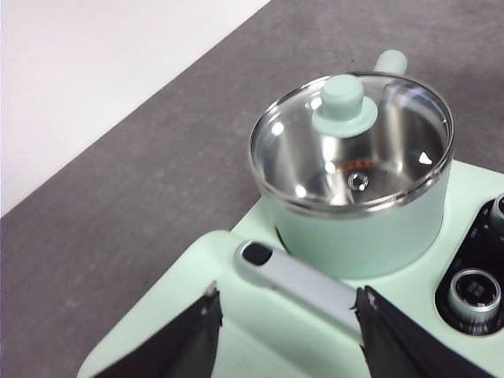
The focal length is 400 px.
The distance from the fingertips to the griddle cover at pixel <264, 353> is 16.9 cm.
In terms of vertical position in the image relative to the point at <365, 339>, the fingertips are further up.
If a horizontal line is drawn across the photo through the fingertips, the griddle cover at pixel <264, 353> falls below it.
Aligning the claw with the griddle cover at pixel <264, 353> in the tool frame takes 1.8 cm left and 12.1 cm down.
